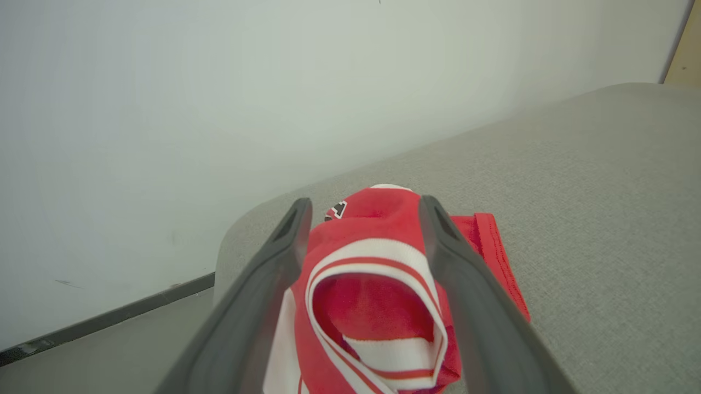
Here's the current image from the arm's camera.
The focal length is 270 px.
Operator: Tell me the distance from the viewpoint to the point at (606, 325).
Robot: 19.5 cm.
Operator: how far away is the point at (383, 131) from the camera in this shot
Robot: 71.7 cm.
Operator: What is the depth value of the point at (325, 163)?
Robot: 71.3 cm.
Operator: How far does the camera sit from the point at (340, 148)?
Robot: 70.4 cm.
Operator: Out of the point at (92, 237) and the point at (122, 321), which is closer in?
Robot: The point at (92, 237).
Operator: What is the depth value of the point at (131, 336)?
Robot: 74.5 cm.
